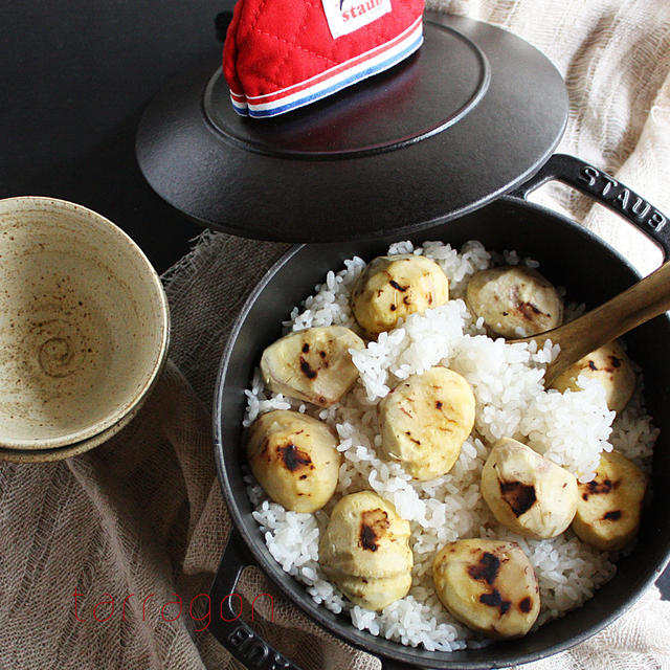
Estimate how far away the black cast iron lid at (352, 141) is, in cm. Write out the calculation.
Endpoints: (149, 184), (564, 81)
Actual size ~ 18.6 cm
Size in the image = sqrt((564 - 149)**2 + (184 - 81)**2) = 428 px
Focal length ~ 1030 px
Depth = focal length * actual size / size in the image = 1030 * 18.6 / 428 = 44.8 cm
